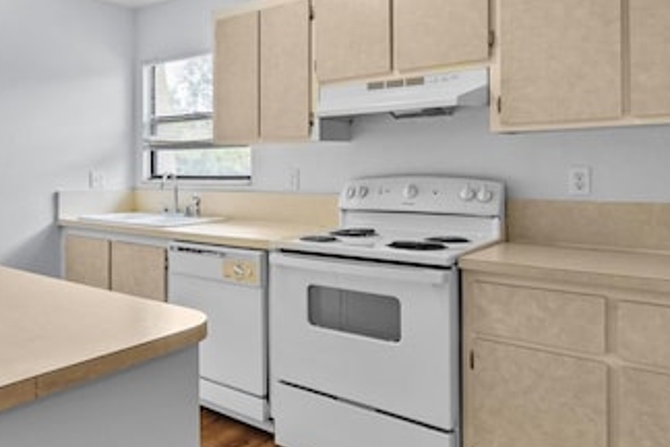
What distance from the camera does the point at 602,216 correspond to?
2497mm

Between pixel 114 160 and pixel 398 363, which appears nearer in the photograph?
pixel 398 363

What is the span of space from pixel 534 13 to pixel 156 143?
8.14 ft

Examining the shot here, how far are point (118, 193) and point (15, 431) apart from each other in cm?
326

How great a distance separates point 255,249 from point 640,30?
163 cm

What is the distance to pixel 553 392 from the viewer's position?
6.88 feet

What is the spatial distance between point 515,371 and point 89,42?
3.07 meters

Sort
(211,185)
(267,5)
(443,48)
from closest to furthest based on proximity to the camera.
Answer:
(443,48), (267,5), (211,185)

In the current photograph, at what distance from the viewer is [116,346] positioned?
89 cm

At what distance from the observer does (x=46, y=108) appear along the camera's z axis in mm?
3283

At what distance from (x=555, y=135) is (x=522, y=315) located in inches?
33.3

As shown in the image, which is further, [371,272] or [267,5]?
[267,5]

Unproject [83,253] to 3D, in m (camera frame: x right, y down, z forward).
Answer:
(-1.50, 0.18, 3.28)

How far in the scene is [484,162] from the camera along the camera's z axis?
2734 mm

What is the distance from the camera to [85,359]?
0.83 meters

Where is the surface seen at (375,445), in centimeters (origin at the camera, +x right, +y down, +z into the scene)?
(12, 82, 235)

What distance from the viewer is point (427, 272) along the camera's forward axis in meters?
2.18

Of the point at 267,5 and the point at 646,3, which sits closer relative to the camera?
the point at 646,3

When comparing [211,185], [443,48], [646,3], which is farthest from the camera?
[211,185]

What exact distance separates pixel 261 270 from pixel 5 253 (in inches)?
64.2

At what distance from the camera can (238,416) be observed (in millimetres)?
2836

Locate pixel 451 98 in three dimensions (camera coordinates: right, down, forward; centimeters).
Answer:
(43, -49, 237)

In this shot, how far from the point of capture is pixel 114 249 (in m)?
3.12
